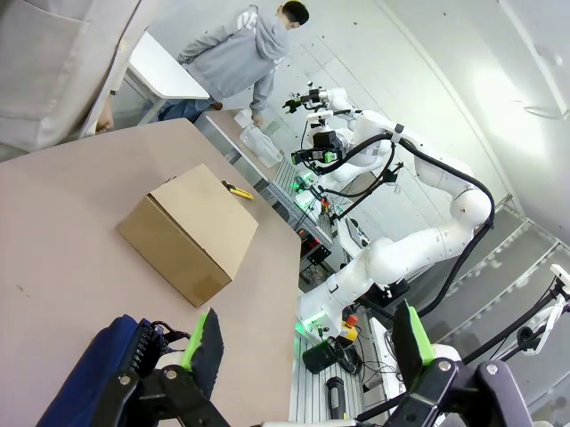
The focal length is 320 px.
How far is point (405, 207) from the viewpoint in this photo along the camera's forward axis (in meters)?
3.59

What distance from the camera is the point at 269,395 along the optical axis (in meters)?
0.48

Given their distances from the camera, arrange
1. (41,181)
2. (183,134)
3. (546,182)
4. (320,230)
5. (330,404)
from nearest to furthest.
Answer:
(41,181), (330,404), (183,134), (320,230), (546,182)

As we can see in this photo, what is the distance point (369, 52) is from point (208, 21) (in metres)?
1.61

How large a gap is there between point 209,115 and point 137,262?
61.61 inches

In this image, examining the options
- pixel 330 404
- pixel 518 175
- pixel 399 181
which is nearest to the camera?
pixel 330 404

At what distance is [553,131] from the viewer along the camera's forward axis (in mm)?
1727

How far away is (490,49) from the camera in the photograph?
1.81 metres

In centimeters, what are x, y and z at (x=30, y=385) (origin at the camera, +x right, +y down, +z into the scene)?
(-24.5, 16.1, 20.7)

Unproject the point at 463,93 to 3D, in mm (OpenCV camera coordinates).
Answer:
(1817, -1277, 2784)

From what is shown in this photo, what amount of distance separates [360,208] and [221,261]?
10.790 feet

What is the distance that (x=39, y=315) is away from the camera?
267 mm

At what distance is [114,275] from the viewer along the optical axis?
1.317 feet

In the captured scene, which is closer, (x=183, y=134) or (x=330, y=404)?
(x=330, y=404)

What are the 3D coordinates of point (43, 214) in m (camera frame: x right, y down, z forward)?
(-0.329, -0.005, 0.350)

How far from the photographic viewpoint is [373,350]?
1.22m

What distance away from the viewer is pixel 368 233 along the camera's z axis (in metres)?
3.72

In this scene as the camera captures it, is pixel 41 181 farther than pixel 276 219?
No

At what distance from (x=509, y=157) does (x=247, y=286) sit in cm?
321.8

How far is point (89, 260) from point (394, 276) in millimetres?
791

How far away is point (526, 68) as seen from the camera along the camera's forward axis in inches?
61.41

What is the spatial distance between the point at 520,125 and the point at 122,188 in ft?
9.48

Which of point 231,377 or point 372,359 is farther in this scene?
point 372,359
